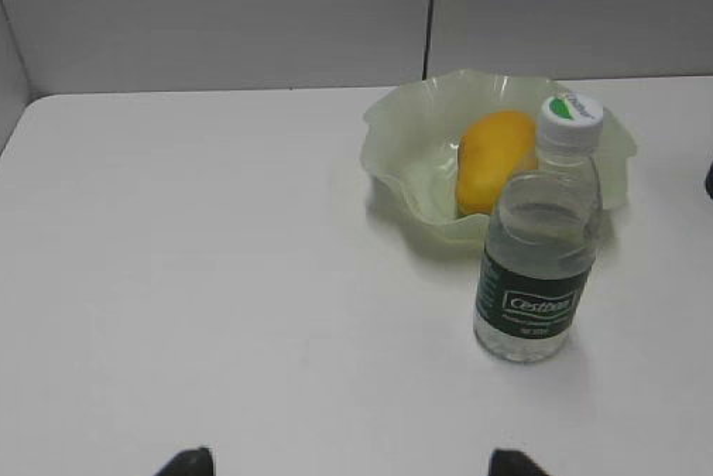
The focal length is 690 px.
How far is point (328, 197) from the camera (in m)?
0.582
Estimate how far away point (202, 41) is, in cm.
66.6
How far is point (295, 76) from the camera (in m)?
0.695
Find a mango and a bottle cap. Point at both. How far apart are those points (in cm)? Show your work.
Mango: at (499, 140), depth ≈ 53.7 cm
Bottle cap: at (568, 127), depth ≈ 34.3 cm
Difference across the image ≈ 4.4 cm
Depth difference = 53.7 - 34.3 = 19.4 cm
Distance = √(difference across the image² + depth difference²) = √(4.4² + 19.4²) = 19.9 cm
